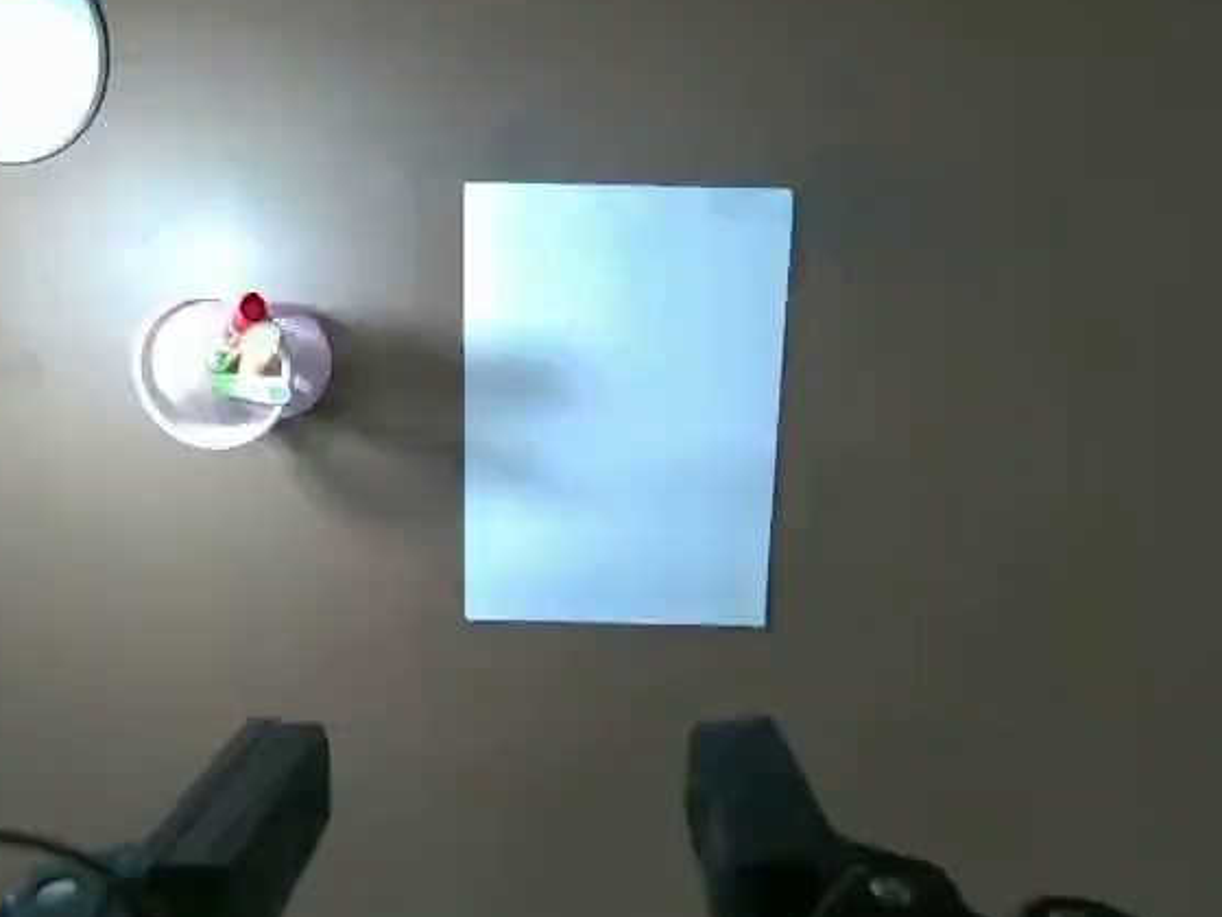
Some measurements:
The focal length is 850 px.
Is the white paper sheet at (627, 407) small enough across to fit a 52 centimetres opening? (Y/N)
Y
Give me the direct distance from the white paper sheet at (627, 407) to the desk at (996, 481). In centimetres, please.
26.1 centimetres
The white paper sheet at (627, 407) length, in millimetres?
298 millimetres
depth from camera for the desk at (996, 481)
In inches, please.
22.9 inches
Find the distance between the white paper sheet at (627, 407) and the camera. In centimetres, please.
57.2 centimetres
